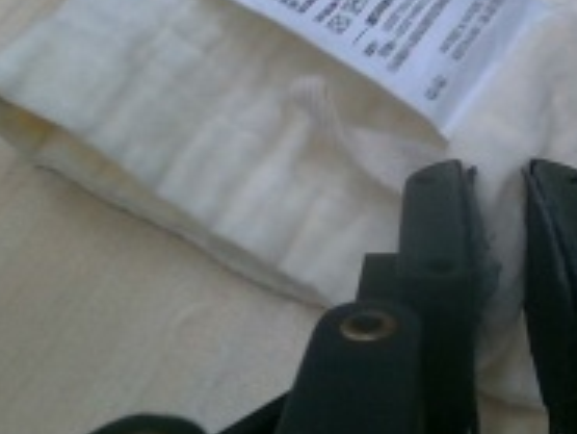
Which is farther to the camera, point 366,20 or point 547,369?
point 366,20

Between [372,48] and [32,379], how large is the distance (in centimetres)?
8.1

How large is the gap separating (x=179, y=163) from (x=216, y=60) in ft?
0.060

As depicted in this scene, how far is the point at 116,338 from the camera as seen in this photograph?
12.8 cm

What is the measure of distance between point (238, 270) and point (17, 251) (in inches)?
1.63

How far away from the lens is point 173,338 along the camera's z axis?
127 mm

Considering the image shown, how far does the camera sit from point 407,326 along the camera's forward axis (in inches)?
2.71

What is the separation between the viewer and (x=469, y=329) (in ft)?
0.246

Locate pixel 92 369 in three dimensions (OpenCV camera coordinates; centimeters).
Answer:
(-3.2, 2.6, 12.6)

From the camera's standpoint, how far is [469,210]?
90mm

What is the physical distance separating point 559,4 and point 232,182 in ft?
0.245

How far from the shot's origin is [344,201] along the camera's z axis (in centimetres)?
11.1

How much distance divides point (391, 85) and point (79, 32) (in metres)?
0.048

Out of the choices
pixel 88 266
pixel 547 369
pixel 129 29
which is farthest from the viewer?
pixel 88 266

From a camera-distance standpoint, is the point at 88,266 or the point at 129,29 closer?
the point at 129,29

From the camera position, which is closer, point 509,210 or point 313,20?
point 509,210

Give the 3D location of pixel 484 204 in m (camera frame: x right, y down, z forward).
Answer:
(0.030, -0.002, 0.102)

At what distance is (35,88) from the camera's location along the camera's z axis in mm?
123

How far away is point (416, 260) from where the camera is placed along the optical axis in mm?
79

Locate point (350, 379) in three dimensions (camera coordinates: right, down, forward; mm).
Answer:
(6, 15, 63)

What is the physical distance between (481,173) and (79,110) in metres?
0.069

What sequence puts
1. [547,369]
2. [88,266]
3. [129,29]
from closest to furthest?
[547,369], [129,29], [88,266]

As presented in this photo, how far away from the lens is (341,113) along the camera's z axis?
0.118m
